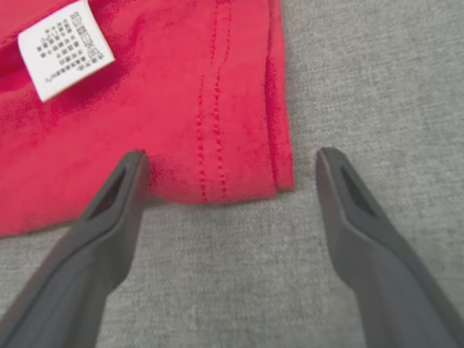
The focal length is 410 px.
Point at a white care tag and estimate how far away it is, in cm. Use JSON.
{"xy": [65, 49], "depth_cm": 12.5}
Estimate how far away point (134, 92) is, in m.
0.136
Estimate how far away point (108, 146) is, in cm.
12.7
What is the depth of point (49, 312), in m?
0.064
